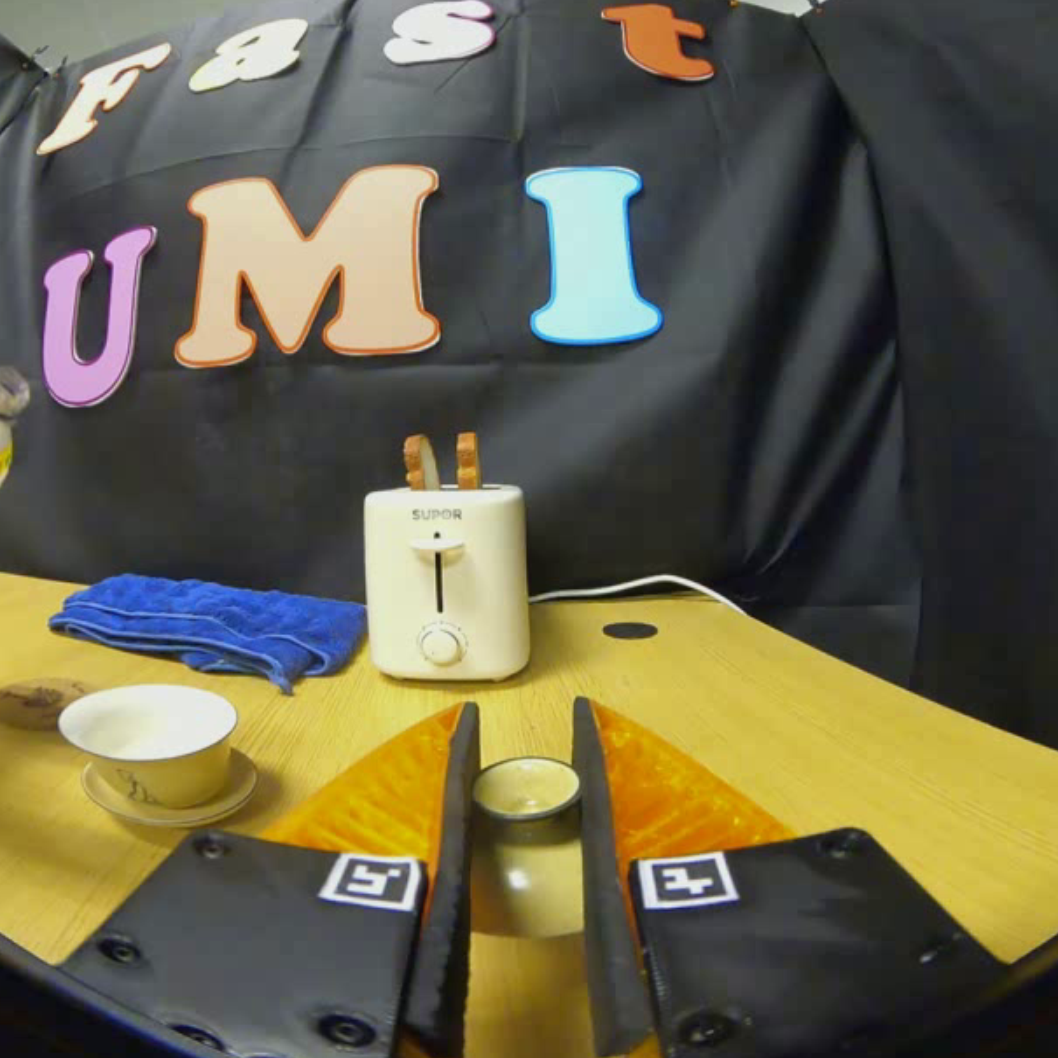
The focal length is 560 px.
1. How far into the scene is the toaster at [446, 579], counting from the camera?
Somewhere near 41.7 centimetres.
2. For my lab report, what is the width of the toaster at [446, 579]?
Maybe 12.8 centimetres.
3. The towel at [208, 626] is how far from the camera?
The depth is 43.6 centimetres.
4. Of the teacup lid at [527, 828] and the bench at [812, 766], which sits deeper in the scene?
The bench is farther.
